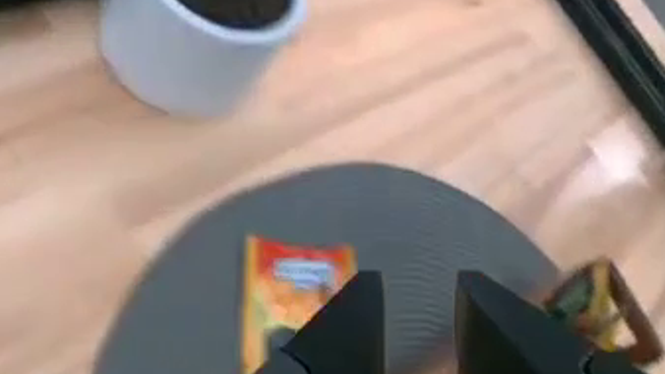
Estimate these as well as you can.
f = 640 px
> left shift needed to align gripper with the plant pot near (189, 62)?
yes
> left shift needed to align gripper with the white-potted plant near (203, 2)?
yes
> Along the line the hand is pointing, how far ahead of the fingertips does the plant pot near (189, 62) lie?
Roughly 22.3 cm.
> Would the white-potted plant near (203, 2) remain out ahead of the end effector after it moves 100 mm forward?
yes
